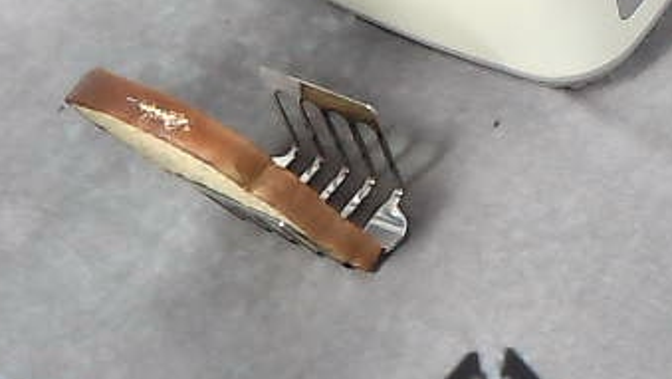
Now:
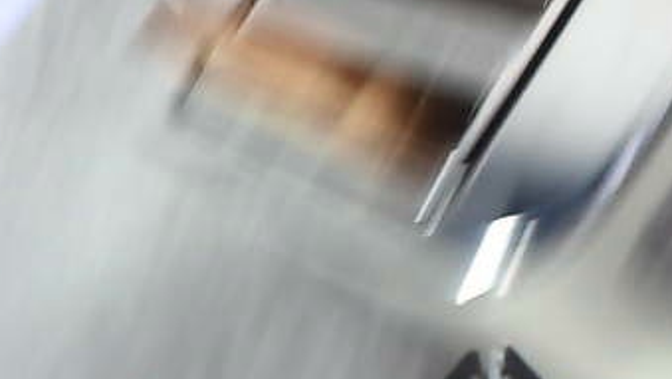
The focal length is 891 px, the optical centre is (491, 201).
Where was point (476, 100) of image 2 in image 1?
out of view
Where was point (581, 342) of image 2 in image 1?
out of view
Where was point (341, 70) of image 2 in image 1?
out of view
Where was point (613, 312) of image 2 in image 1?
out of view
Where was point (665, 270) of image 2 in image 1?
out of view
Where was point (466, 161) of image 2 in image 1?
out of view
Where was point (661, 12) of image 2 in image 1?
out of view
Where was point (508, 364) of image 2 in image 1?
on the gripper
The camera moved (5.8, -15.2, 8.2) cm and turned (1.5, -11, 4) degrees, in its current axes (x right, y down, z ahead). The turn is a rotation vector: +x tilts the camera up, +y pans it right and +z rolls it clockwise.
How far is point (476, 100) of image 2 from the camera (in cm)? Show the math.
Match in image 1: out of view, so can't triangulate
Estimated depth ≈ 28.5 cm
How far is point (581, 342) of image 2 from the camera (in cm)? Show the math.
Match in image 1: out of view, so can't triangulate
Estimated depth ≈ 29.9 cm
